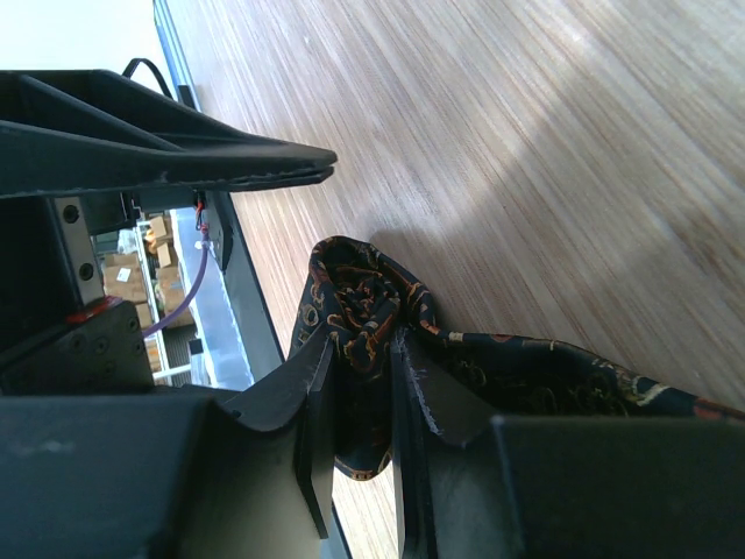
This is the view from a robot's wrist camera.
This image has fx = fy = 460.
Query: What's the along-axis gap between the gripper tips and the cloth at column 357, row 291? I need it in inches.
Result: In the gripper's forward direction, the gap from the tips to the cloth at column 357, row 291 measures 0.3 inches.
